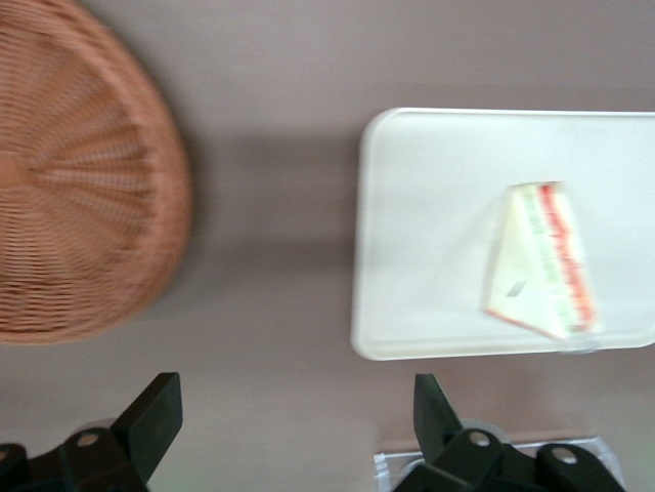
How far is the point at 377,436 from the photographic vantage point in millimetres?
509

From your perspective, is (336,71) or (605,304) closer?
(336,71)

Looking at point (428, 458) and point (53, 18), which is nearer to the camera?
point (428, 458)

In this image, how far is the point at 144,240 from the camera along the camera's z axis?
0.35 m

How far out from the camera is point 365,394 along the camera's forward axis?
1.566 ft

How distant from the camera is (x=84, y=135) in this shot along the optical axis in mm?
317

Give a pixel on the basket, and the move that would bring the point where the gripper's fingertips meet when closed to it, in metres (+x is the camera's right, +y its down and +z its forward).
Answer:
(83, 185), offset (-0.196, -0.108, 0.170)

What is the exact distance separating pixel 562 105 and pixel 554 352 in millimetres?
288

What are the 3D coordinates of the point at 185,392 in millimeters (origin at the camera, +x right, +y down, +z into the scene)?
(-165, 160, 451)

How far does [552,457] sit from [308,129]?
30.4 cm

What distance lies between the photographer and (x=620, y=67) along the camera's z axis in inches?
13.70

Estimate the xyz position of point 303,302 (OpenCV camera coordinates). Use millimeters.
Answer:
(-28, 54, 417)

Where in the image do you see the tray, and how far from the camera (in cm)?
(425,231), 39.4 cm

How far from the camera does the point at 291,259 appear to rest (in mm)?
396

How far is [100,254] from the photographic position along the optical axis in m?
0.36

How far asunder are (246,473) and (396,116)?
47.1 cm

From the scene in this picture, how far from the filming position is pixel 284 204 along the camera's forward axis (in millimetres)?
371

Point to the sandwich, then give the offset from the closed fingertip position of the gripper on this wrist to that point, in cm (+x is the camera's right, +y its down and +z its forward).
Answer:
(544, 261), offset (20.2, -4.3, 18.5)

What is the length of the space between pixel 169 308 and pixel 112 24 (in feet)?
0.83

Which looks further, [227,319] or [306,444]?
[306,444]
